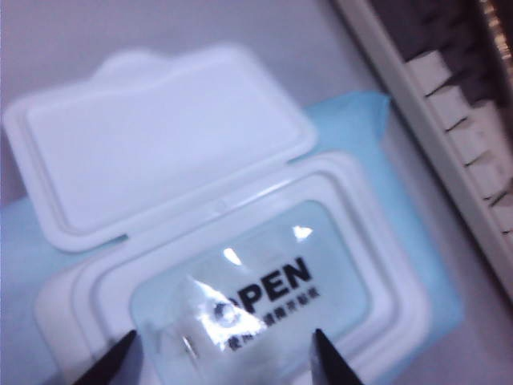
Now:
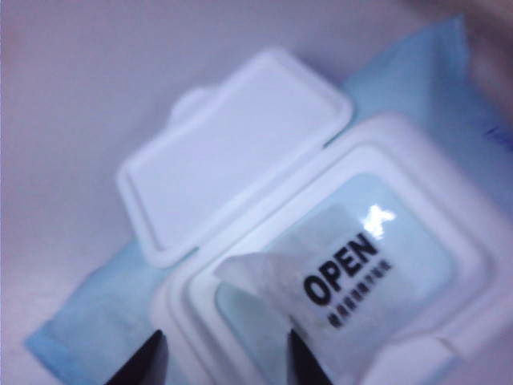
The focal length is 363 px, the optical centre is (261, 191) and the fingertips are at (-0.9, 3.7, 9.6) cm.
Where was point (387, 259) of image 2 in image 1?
[317, 287]
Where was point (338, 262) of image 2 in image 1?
[263, 286]
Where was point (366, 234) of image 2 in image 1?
[305, 260]
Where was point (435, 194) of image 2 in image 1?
[370, 237]
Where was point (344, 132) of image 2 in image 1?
[306, 157]
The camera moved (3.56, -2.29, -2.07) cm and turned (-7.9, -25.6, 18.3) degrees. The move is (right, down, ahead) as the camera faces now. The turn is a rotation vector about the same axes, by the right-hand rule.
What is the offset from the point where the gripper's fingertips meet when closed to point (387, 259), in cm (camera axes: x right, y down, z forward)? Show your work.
In image 1: (317, 287)
Lens distortion: small
Corrected for the turn = (317, 287) rotated by (7.9, 25.6, -18.3) degrees = (529, 194)
Parallax in x = 529 − 387 = 142 px
Pixels from centre = 529 − 261 = 268 px
Depth = (focal length × move right − pixels from centre × move ahead) ÷ parallax = (363 × 3.56 − 268 × (-2.07)) ÷ 142 = (1292.28 − (-554.76)) ÷ 142 = 1847.04 ÷ 142 = 13.0 cm
Right of the camera = (x − centre x) × depth ÷ focal length = (387 − 261) × 13.0 ÷ 363 = 4.5 cm
Down from the camera = (y − centre y) × depth ÷ focal length = (259 − 191) × 13.0 ÷ 363 = 2.4 cm
From the fingertips = (right, down, depth) − fingertips = (4.5, 2.4, 13.0) − (-0.9, 3.7, 9.6) = (5.4, -1.3, 3.4) cm
Between the fingers? no
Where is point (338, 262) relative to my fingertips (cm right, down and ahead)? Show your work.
In image 1: (263, 286)
Lens distortion: small
Corrected for the turn = (263, 286) rotated by (7.9, 25.6, -18.3) degrees = (459, 209)
Parallax in x = 459 − 338 = 121 px
Pixels from centre = 459 − 261 = 198 px
Depth = (focal length × move right − pixels from centre × move ahead) ÷ parallax = (363 × 3.56 − 198 × (-2.07)) ÷ 121 = (1292.28 − (-409.86)) ÷ 121 = 1702.14 ÷ 121 = 14.1 cm
Right of the camera = (x − centre x) × depth ÷ focal length = (338 − 261) × 14.1 ÷ 363 = 3.0 cm
Down from the camera = (y − centre y) × depth ÷ focal length = (262 − 191) × 14.1 ÷ 363 = 2.8 cm
From the fingertips = (right, down, depth) − fingertips = (3.0, 2.8, 14.1) − (-0.9, 3.7, 9.6) = (3.9, -0.9, 4.5) cm
Between the fingers? no
